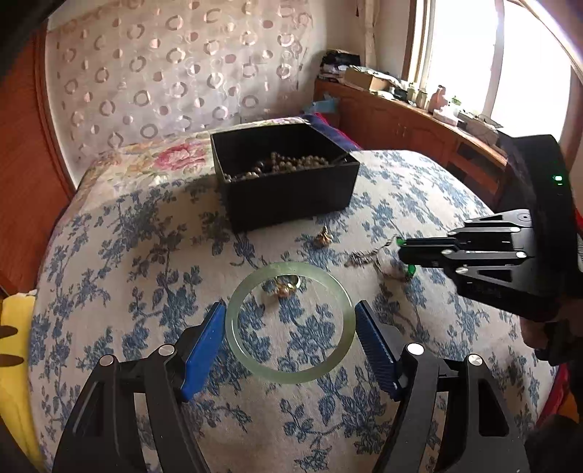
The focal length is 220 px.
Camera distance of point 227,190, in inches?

6.4 in

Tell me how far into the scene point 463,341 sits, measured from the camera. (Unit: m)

0.136 m

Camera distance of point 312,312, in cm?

15.6 cm

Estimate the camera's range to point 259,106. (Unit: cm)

173.8 cm

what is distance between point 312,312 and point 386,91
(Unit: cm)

187.5 cm

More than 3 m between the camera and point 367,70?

no

